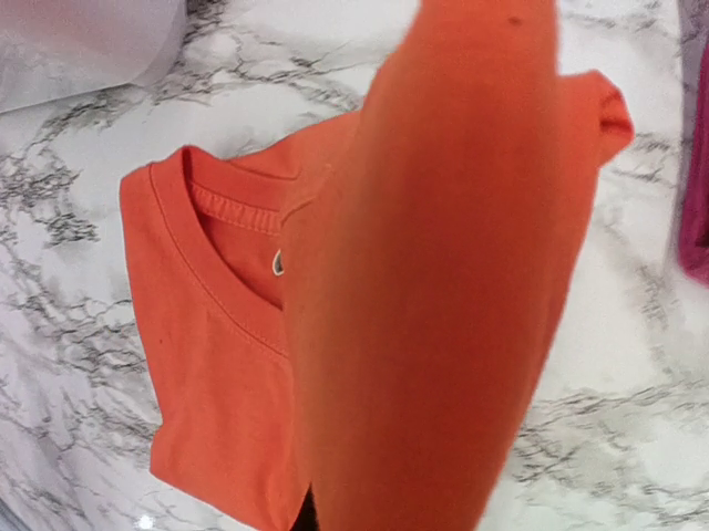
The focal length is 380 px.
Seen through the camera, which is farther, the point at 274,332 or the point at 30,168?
the point at 30,168

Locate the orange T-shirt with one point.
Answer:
(443,278)

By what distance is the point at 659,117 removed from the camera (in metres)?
0.15

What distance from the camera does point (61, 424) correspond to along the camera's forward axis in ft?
0.79

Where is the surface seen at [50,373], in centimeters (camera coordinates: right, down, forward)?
(-24.5, 9.2, 24.2)

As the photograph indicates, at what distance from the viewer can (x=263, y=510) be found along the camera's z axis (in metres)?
0.18

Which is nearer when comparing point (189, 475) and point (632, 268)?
point (632, 268)

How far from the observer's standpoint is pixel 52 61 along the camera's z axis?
0.472 feet

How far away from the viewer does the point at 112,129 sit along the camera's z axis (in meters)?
0.22

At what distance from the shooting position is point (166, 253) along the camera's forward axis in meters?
0.19

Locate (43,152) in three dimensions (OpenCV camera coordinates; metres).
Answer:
(-0.253, -0.093, 0.242)

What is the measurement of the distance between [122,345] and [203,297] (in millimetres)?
93

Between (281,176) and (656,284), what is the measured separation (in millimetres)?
206

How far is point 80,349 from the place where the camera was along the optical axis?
0.762 feet

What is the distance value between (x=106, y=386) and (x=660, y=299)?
355mm

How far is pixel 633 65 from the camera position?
157 mm

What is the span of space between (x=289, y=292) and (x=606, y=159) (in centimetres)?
17.4

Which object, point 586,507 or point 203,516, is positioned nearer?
point 586,507
